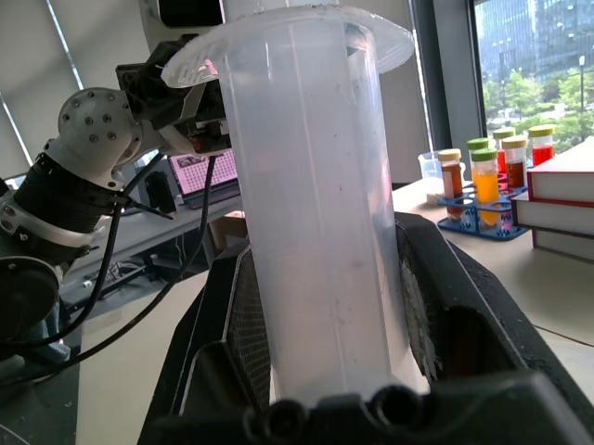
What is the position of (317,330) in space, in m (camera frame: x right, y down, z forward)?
(0.005, 0.023, 0.077)

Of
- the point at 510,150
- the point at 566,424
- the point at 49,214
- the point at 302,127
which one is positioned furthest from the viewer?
the point at 510,150

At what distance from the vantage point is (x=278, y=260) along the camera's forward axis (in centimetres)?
7.7

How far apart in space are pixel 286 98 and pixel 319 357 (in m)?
0.054

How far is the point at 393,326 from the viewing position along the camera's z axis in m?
0.080

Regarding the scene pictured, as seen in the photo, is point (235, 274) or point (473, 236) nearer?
point (235, 274)

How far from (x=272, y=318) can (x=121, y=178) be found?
0.242m

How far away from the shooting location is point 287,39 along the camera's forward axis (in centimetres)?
6.8

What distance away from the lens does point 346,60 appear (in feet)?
0.233

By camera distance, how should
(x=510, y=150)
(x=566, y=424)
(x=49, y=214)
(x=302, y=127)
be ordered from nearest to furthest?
1. (x=566, y=424)
2. (x=302, y=127)
3. (x=49, y=214)
4. (x=510, y=150)

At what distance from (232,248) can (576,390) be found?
70mm

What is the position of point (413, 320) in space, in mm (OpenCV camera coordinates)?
(25, 21, 77)

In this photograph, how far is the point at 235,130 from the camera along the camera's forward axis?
7.7 cm

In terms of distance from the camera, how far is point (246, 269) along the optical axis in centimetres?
8.6

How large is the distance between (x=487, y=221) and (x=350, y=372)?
51.0cm

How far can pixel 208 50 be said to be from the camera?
7.4 centimetres

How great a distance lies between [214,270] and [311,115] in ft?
0.130

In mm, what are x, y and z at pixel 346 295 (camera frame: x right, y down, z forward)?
(11, 15, 75)

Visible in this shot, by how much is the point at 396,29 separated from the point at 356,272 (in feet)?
0.172

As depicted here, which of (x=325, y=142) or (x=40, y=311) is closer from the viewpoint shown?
(x=325, y=142)

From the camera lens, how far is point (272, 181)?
0.243ft

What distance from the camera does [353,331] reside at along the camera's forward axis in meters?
0.077

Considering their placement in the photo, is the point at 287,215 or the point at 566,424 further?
the point at 287,215
